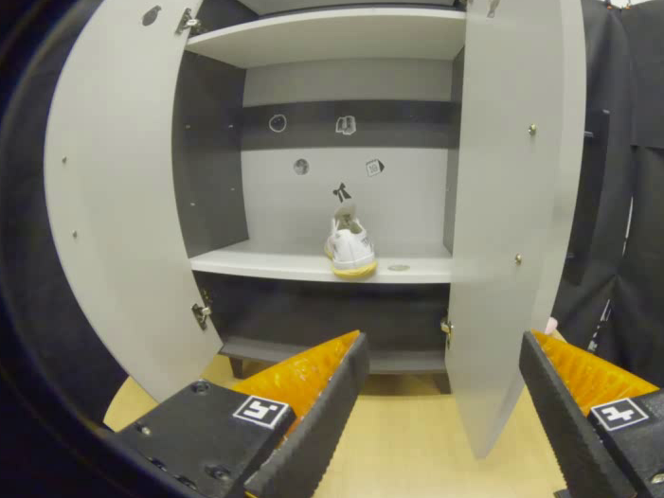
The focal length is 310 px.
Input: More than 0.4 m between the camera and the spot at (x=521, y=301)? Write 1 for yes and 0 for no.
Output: 0
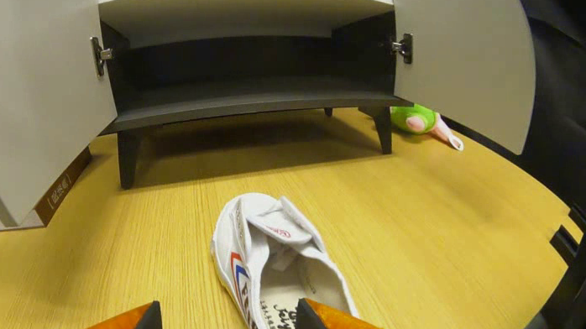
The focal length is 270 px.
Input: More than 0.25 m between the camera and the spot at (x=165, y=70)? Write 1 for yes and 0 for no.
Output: 1
